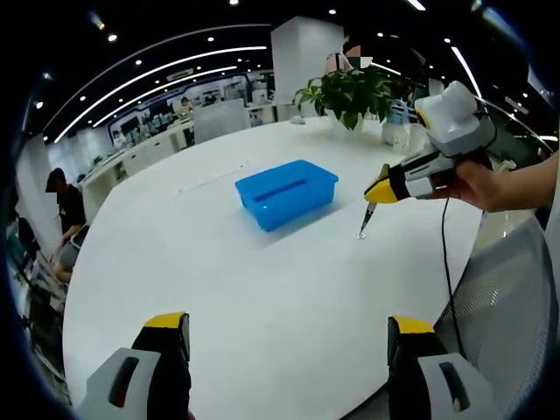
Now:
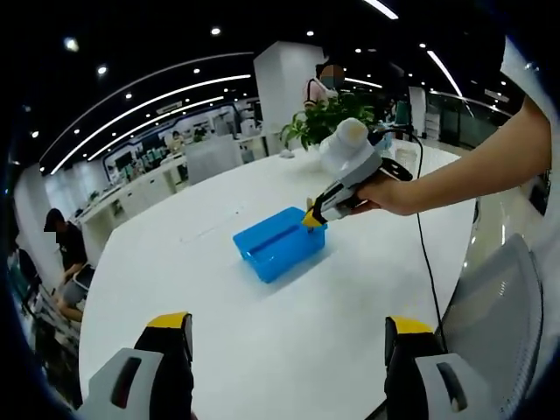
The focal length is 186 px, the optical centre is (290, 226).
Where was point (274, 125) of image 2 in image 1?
[286, 96]
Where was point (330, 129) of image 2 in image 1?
[346, 95]
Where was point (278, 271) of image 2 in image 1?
[281, 221]
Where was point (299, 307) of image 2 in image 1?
[301, 259]
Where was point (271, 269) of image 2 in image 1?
[273, 218]
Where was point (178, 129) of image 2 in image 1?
[187, 96]
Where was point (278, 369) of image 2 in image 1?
[271, 328]
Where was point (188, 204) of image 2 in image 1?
[192, 160]
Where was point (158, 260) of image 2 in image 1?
[155, 210]
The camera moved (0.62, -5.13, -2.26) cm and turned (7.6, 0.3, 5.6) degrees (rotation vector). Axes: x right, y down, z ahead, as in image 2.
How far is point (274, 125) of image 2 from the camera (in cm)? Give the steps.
Same point in image 1: (286, 96)
Lens distortion: too large to triangulate
Estimated depth ≈ 269.4 cm
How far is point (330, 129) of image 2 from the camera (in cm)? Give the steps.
Same point in image 1: (346, 95)
Lens distortion: too large to triangulate
Estimated depth ≈ 56.7 cm
